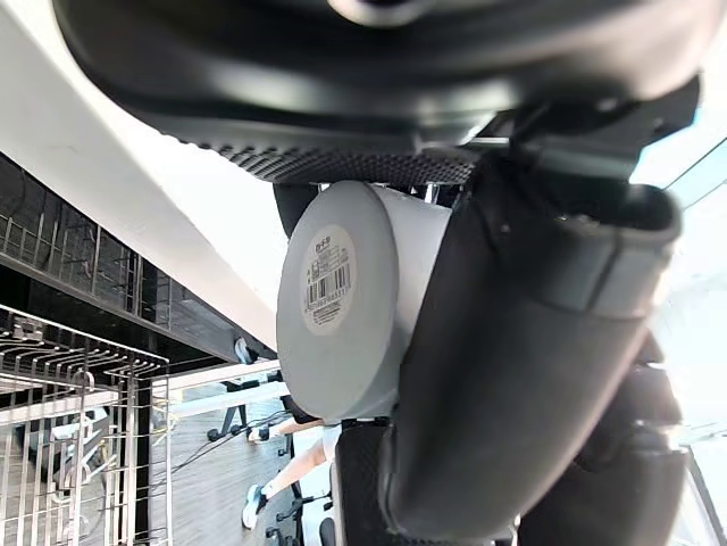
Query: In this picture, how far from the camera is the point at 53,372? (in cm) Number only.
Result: 45.2
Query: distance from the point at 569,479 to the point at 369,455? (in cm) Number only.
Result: 7.0
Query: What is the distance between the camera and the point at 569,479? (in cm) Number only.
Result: 10.7
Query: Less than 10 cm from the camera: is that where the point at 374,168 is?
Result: yes
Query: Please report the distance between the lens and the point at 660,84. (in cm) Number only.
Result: 4.2
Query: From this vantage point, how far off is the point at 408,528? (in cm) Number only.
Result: 7.9
